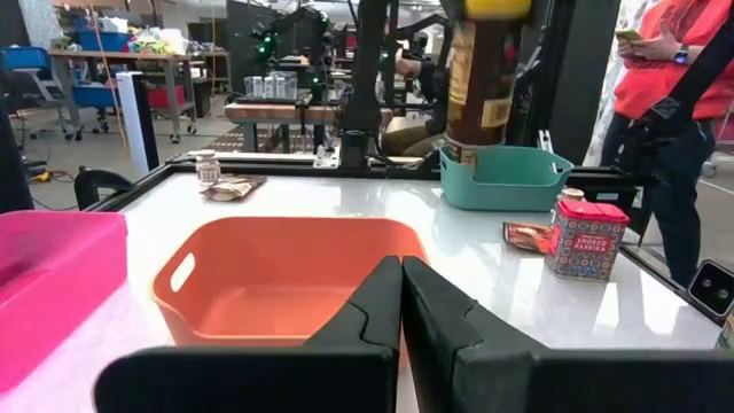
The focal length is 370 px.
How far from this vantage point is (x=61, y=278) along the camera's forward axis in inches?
11.89

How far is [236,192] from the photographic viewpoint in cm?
62.0

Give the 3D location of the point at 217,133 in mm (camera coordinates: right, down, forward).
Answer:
(-1952, -977, 4752)

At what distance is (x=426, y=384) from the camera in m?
0.078

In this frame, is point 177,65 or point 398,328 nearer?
point 398,328

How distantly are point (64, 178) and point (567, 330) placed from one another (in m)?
4.038

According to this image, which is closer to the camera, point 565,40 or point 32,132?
point 565,40

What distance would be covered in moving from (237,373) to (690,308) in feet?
1.657

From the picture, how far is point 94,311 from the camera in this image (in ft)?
1.151

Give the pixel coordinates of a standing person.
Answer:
(657, 86)

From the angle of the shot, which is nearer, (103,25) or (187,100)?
(103,25)

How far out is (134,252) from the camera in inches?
17.84

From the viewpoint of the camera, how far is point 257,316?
0.346 m

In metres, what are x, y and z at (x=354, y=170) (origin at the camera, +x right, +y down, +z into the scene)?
(-0.029, -0.080, 0.757)

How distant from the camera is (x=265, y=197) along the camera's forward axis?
2.087 ft

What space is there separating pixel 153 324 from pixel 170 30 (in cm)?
475.4

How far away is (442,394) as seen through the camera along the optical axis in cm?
6.8

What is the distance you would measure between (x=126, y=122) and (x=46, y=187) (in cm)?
105.6
